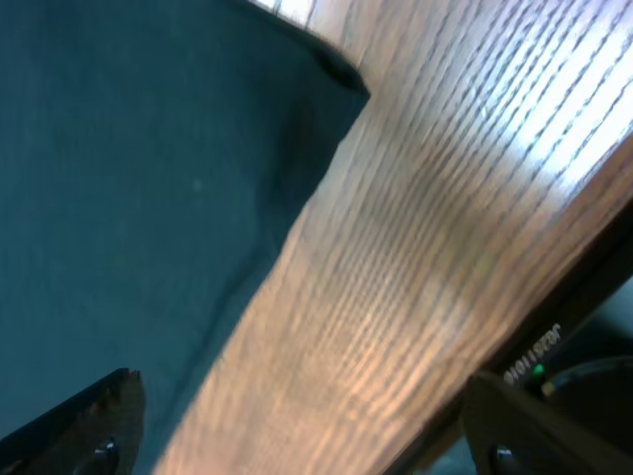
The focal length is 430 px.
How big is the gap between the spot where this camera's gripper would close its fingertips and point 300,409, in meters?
0.172

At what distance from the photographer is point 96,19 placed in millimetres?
141

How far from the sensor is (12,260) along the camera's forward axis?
0.205 m

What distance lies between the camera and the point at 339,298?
0.205m

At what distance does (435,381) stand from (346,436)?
0.266ft

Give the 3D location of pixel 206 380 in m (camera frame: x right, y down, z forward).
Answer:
(-0.064, 0.083, 0.245)

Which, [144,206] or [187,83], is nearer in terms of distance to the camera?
[187,83]

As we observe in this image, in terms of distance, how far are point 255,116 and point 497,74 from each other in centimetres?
8.5

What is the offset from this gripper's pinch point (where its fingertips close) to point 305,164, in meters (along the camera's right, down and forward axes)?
(-0.001, -0.063, 0.072)

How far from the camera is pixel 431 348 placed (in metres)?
0.219

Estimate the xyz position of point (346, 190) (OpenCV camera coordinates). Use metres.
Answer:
(0.012, -0.019, 0.172)

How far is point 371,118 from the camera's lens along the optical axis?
6.12 inches

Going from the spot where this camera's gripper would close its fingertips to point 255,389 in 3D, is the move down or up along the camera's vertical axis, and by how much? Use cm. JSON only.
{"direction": "down", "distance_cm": 5.3}

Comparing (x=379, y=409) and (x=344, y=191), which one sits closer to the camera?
(x=344, y=191)

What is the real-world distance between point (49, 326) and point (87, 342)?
0.071 feet

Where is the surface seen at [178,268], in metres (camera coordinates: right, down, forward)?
(-0.065, 0.015, 0.200)

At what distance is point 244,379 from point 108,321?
0.080 meters

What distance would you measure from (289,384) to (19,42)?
201 mm

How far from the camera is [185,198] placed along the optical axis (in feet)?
0.585

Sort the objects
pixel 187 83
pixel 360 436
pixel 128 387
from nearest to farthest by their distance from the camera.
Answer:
pixel 128 387 < pixel 187 83 < pixel 360 436

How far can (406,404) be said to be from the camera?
243 millimetres

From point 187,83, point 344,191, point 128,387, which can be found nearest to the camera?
point 128,387

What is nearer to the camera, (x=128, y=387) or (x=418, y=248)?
(x=128, y=387)

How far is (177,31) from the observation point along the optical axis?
142 mm

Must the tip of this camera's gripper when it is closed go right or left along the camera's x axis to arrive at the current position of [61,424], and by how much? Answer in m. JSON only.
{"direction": "left", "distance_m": 0.037}

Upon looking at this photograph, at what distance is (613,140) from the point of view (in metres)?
0.155

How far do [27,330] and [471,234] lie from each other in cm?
23.8
